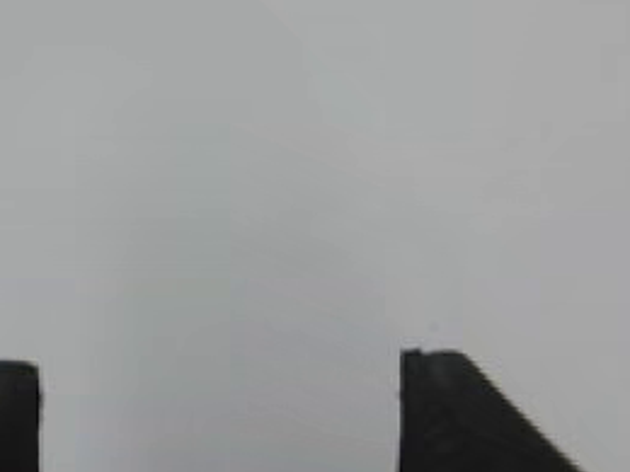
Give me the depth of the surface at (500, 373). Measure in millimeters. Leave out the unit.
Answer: 382
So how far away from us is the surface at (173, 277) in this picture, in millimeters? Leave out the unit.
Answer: 402
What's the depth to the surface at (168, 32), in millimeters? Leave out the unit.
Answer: 465
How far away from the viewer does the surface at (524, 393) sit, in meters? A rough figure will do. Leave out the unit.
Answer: 0.38
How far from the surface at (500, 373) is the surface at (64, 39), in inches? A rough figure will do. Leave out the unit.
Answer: 8
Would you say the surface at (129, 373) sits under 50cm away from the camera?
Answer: Yes.
